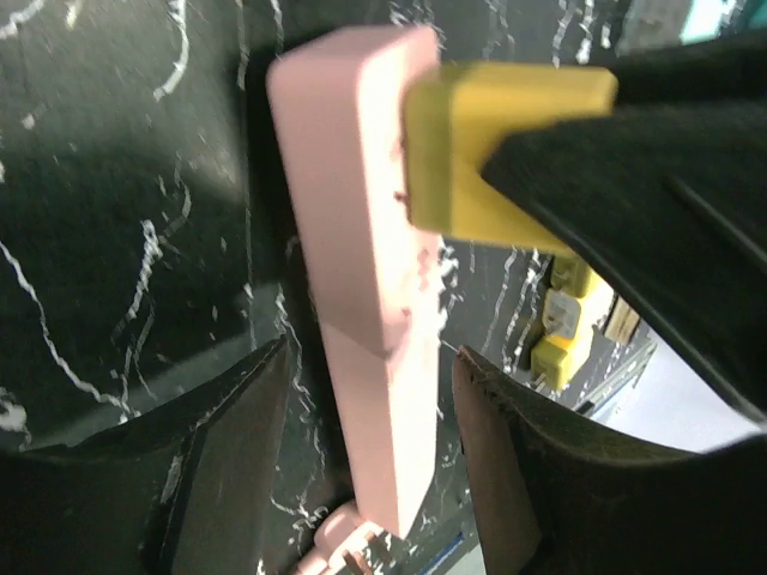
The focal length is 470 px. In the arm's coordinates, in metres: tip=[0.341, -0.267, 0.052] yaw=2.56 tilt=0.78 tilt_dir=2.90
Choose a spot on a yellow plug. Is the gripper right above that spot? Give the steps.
Yellow plug: pixel (464, 107)
Spot straight below the gripper: (367, 349)
Error right in the image ≈ 0.015 m
Error up in the image ≈ 0.076 m
Image right, in the arm's axes = (cos(yaw), sin(yaw)) = (cos(2.56), sin(2.56)) = (-0.836, 0.549)
Image up, in the arm's axes = (-sin(yaw), cos(yaw)) = (-0.549, -0.836)
Move = error right × image right + error up × image up = 0.015 × (-0.836, 0.549) + 0.076 × (-0.549, -0.836) = (-0.054, -0.055) m
New position = tip + move = (0.341, -0.267) + (-0.054, -0.055) = (0.287, -0.322) m
Distance to move = √((-0.054)² + (-0.055)²) = 0.077 m
Lined up (within 0.02 m)? 0.077 ≥ 0.02, so no
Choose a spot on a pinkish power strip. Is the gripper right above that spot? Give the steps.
Pinkish power strip: pixel (337, 90)
Spot straight below the gripper: (367, 349)
Error right in the image ≈ -0.007 m
Error up in the image ≈ 0.080 m
Image right, in the arm's axes = (cos(yaw), sin(yaw)) = (cos(2.56), sin(2.56)) = (-0.836, 0.549)
Image up, in the arm's axes = (-sin(yaw), cos(yaw)) = (-0.549, -0.836)
Move = error right × image right + error up × image up = -0.007 × (-0.836, 0.549) + 0.080 × (-0.549, -0.836) = (-0.038, -0.071) m
New position = tip + move = (0.341, -0.267) + (-0.038, -0.071) = (0.303, -0.338) m
Distance to move = √((-0.038)² + (-0.071)²) = 0.081 m
Lined up (within 0.02 m)? 0.081 ≥ 0.02, so no
